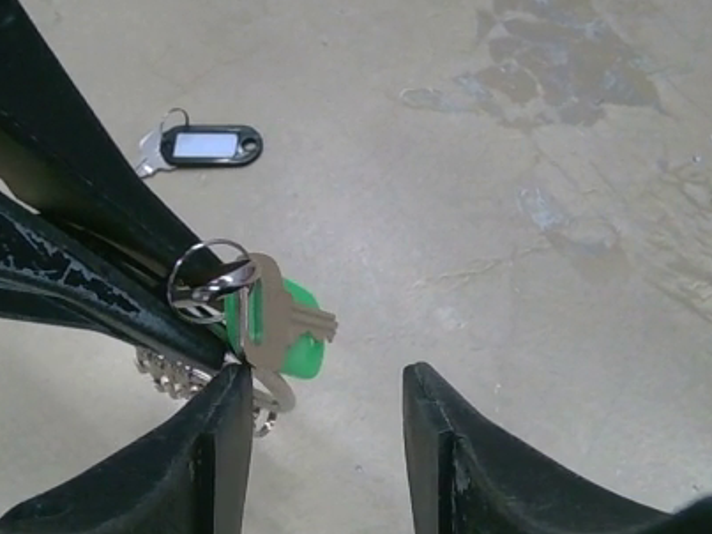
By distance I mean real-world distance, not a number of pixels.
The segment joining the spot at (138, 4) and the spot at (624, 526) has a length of 38.8 centimetres.
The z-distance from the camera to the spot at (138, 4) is 38.4 centimetres.
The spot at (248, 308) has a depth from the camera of 14.0 centimetres.
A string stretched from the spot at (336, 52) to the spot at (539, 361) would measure 18.5 centimetres.
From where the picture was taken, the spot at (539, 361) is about 26.6 centimetres away.
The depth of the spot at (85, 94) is 35.6 centimetres.
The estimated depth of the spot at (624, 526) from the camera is 6.6 centimetres.
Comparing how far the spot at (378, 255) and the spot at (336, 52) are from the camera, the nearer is the spot at (378, 255).
